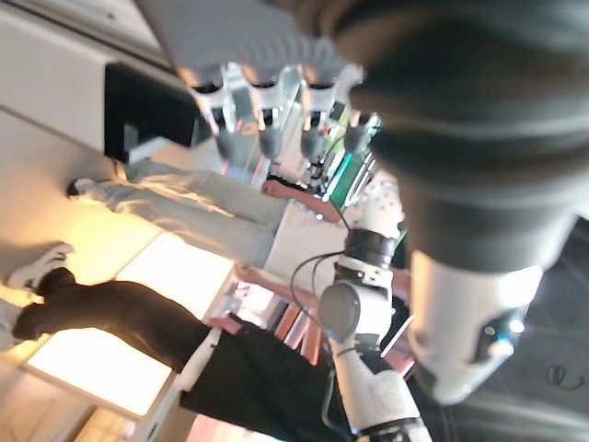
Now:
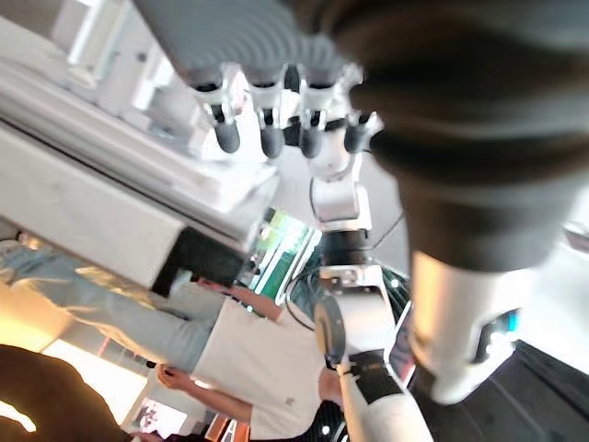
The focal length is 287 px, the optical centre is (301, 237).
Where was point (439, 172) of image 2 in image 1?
on the gripper
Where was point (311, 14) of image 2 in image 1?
on the gripper
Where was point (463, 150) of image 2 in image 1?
on the gripper
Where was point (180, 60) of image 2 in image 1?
on the gripper
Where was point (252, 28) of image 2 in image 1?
on the gripper
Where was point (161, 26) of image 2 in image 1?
on the gripper
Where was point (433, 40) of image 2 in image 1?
on the gripper
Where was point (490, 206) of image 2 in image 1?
on the gripper
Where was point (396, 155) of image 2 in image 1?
on the gripper
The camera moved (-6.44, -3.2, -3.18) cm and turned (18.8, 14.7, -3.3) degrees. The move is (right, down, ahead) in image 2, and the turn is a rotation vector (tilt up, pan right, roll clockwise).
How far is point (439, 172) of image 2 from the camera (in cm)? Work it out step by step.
In image 1: it moves with the camera, so can't triangulate
Depth by eye ≈ 6.0 cm
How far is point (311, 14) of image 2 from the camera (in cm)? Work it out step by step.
In image 1: it moves with the camera, so can't triangulate
Depth by eye ≈ 6.0 cm
